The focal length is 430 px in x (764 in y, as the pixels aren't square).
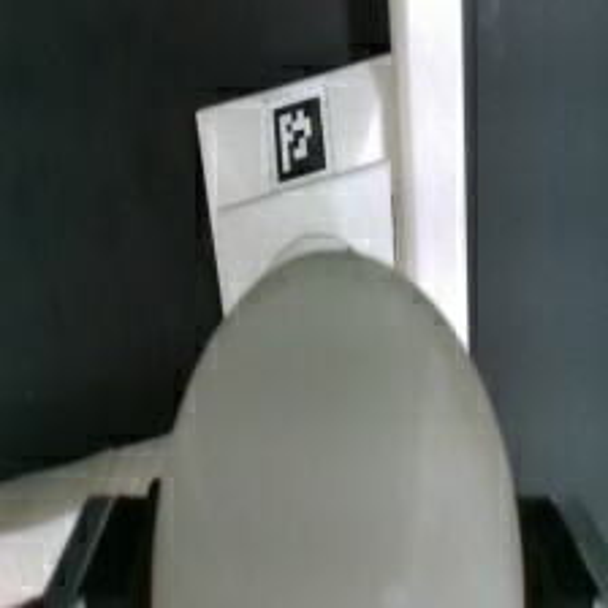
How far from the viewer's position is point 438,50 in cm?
16.2

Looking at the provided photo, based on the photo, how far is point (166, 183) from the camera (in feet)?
0.646

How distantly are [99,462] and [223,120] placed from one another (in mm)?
117

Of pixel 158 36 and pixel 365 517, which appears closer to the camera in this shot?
pixel 365 517

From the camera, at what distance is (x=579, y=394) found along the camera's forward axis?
0.224 meters

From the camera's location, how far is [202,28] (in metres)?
0.186

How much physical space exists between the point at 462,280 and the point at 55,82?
0.182 metres

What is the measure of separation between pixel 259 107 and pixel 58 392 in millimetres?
129

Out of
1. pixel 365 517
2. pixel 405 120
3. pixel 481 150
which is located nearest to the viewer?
pixel 365 517

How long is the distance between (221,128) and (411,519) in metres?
0.140

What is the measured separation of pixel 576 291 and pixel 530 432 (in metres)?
0.047

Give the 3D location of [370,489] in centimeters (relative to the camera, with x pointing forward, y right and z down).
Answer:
(6.9, 1.0, 1.7)

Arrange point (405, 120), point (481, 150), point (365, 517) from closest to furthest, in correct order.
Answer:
point (365, 517)
point (405, 120)
point (481, 150)

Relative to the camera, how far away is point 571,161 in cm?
20.2

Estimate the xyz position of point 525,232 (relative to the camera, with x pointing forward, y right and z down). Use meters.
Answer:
(0.208, 0.105, -0.018)

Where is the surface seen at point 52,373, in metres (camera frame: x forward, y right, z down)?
(0.211, -0.125, 0.020)

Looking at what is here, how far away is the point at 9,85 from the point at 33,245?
0.041m

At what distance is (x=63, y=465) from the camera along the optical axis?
0.220 m

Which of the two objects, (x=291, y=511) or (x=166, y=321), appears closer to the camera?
(x=291, y=511)

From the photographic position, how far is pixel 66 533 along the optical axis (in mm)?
193

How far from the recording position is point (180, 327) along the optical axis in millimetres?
209

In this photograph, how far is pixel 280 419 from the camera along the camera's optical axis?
71mm
